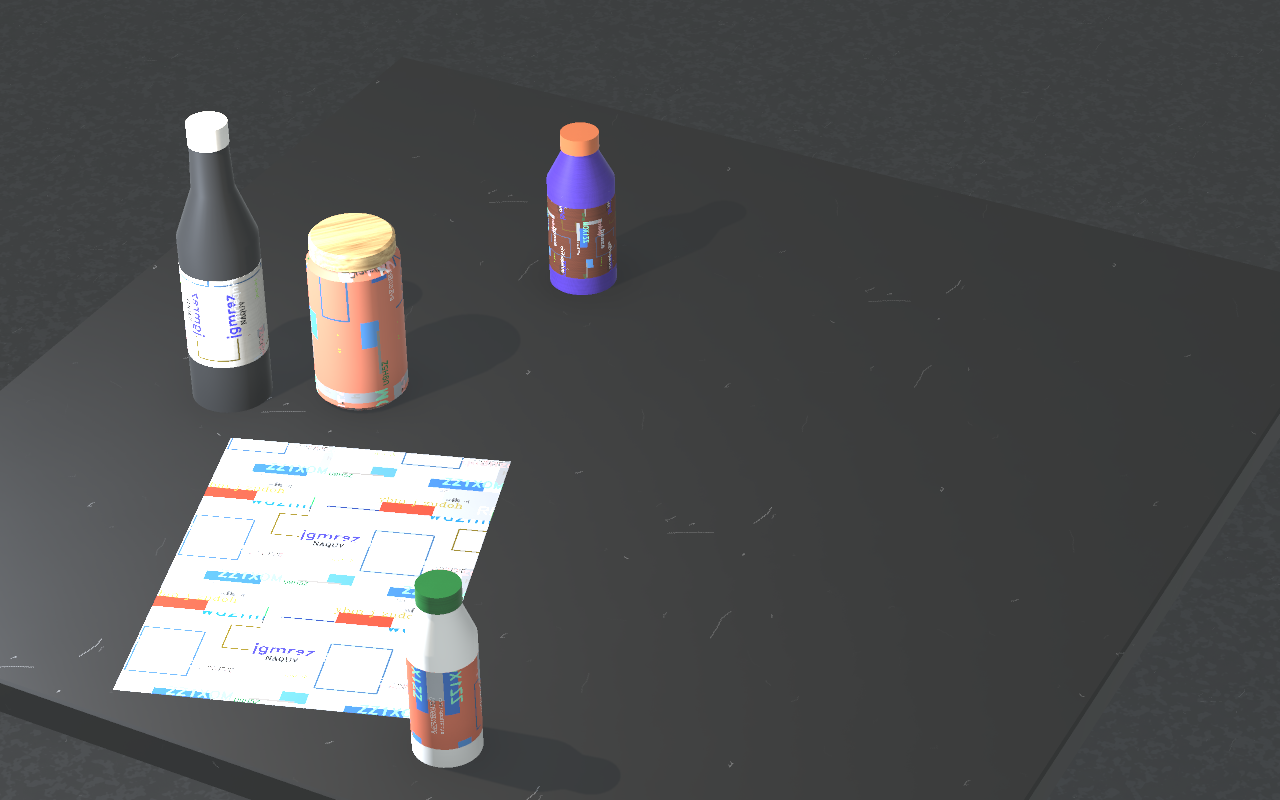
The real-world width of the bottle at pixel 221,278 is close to 0.06 metres.
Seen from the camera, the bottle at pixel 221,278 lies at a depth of 2.47 metres.
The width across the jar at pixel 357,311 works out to 0.07 metres.
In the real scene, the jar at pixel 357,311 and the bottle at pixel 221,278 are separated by 0.10 metres, point to point.
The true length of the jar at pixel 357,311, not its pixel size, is 0.15 metres.
